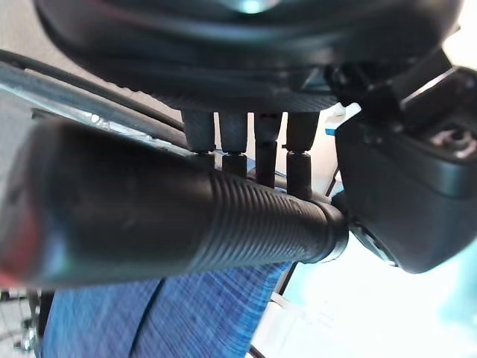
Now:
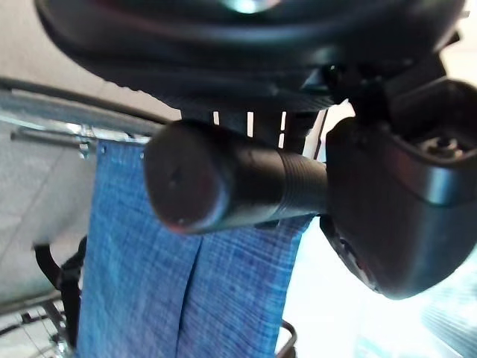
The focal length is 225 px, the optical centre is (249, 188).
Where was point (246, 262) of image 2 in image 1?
[214, 291]
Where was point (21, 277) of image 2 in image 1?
hidden
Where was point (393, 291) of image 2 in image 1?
on the gripper
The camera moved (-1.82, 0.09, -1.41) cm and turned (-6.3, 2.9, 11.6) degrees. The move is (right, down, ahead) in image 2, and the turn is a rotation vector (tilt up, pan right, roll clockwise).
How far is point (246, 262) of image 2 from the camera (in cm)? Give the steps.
In image 1: (214, 291)
Lens distortion: small
Without the rotation = (214, 291) rotated by (6.3, -2.9, -11.6) degrees = (222, 269)
Shift in x = 222 - 246 = -24 px
Pixels from centre = 222 - 249 = -27 px
Depth = (focal length × move right - pixels from centre × move ahead) / shift = (225 × (-1.82) - (-27) × (-1.41)) / (-24) = (-409.5 - 38.07) / (-24) = -447.57 / (-24) = 18.6 cm
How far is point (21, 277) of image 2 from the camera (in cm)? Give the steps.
In image 1: hidden, so can't triangulate
Estimated depth ≈ 60.3 cm
